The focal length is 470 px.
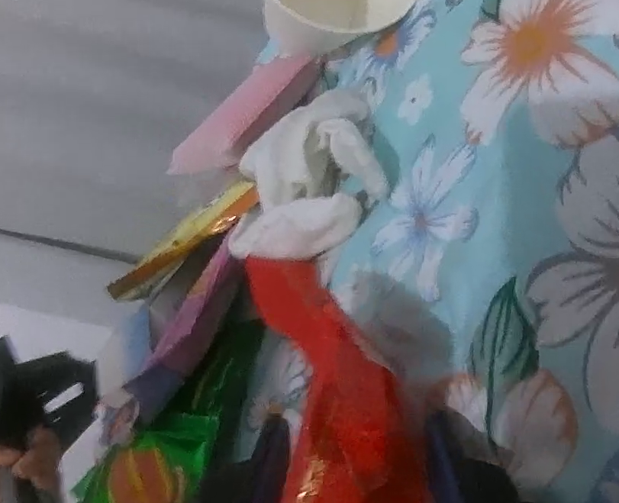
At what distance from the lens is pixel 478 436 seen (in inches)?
3.35

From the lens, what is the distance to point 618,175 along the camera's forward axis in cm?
6.9

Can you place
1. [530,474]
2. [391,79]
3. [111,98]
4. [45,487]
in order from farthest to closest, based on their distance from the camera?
[111,98] > [45,487] > [391,79] > [530,474]

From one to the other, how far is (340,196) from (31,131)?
3.773ft

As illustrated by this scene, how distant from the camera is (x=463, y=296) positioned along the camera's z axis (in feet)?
0.327

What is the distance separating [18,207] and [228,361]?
118.7cm

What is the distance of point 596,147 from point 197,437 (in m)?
0.193

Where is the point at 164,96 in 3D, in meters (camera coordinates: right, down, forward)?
(-0.348, -0.374, 1.045)

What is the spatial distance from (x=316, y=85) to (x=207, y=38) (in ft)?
2.873

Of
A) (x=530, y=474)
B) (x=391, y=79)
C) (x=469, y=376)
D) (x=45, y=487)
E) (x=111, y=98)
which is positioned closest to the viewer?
(x=530, y=474)

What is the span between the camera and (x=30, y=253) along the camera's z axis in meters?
1.169

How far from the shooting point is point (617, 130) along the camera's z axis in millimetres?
71

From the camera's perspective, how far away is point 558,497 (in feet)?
0.210

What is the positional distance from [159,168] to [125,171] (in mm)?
90

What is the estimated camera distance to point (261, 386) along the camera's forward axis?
20.1 centimetres

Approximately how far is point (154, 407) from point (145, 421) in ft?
0.036

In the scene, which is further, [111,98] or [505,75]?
[111,98]

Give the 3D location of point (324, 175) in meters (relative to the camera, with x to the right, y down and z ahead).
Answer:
(0.005, -0.028, 0.172)

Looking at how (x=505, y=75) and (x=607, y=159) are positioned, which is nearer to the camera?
(x=607, y=159)

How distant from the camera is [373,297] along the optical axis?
132mm

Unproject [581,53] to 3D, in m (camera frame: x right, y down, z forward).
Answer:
(0.056, -0.045, 0.082)

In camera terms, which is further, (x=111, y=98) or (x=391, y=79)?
(x=111, y=98)

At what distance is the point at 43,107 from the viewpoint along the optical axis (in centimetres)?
98.1
